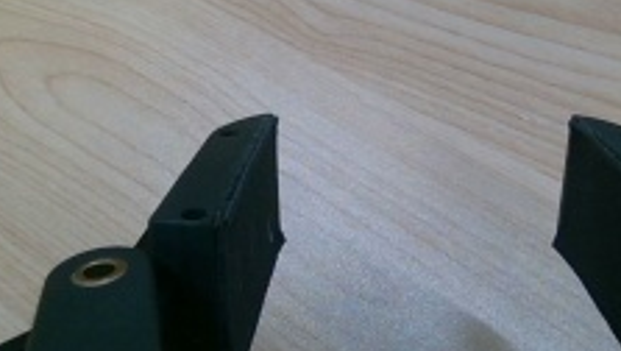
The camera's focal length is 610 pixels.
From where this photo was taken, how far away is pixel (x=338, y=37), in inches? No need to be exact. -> 7 inches.
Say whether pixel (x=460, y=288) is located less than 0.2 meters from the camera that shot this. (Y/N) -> Y.
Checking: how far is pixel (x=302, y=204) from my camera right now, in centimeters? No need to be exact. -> 14 centimeters.
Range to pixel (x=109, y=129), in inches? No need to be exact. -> 6 inches.
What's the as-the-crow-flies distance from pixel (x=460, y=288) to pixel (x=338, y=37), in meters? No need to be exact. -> 0.08 meters.
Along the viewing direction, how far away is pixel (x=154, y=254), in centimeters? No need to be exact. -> 7 centimeters.
